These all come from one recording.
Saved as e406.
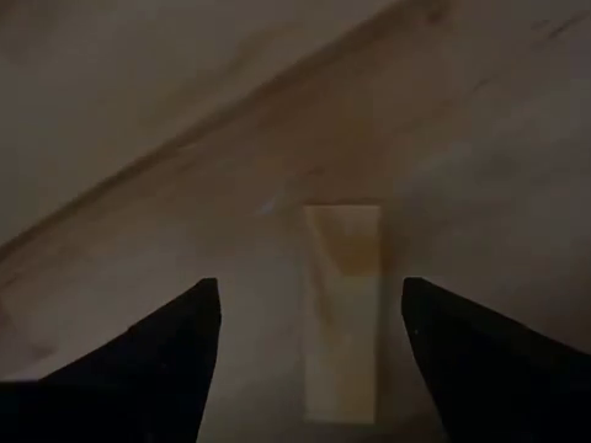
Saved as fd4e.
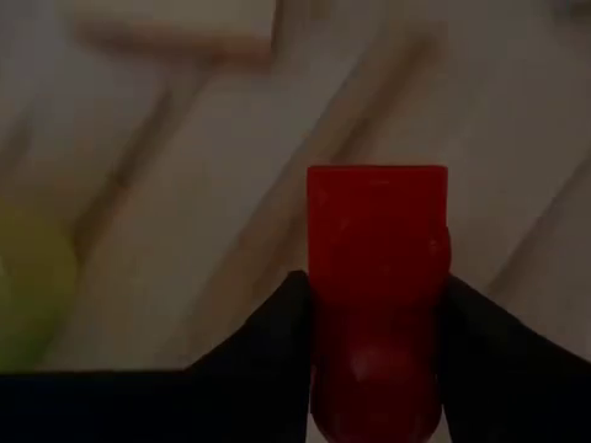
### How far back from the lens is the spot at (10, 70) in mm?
163

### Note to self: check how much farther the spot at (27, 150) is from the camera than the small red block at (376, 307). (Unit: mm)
79

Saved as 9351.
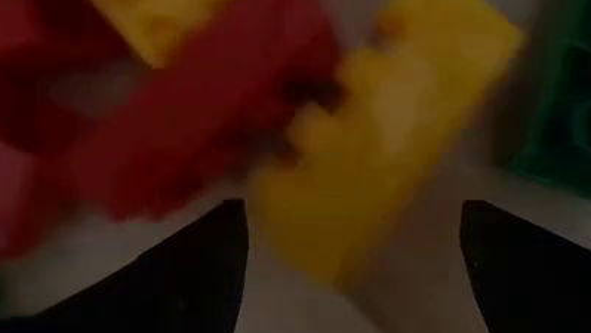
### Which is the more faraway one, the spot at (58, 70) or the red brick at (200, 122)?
spot at (58, 70)

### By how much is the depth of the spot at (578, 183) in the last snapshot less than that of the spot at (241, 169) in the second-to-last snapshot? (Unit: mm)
51

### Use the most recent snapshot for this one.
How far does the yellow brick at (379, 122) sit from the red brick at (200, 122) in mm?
38

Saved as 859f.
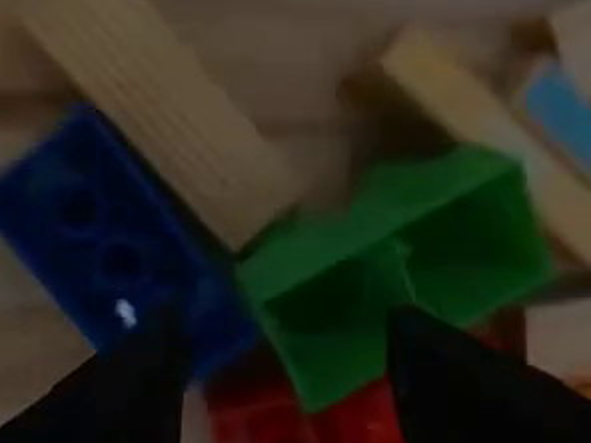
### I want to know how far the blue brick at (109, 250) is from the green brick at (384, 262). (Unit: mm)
62

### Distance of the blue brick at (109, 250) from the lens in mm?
146

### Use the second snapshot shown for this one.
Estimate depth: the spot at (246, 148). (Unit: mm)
157

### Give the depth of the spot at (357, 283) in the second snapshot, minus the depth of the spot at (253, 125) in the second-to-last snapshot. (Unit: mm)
-24

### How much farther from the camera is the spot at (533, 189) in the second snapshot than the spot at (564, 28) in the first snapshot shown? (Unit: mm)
25

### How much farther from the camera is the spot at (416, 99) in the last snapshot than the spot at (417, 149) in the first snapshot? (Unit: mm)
22

